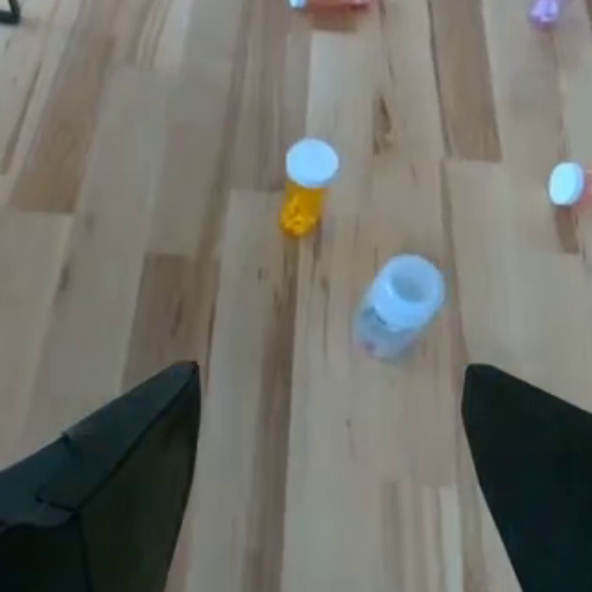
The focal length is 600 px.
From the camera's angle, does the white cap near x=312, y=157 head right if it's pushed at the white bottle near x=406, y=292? yes
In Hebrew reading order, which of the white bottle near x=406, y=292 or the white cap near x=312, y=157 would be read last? the white cap
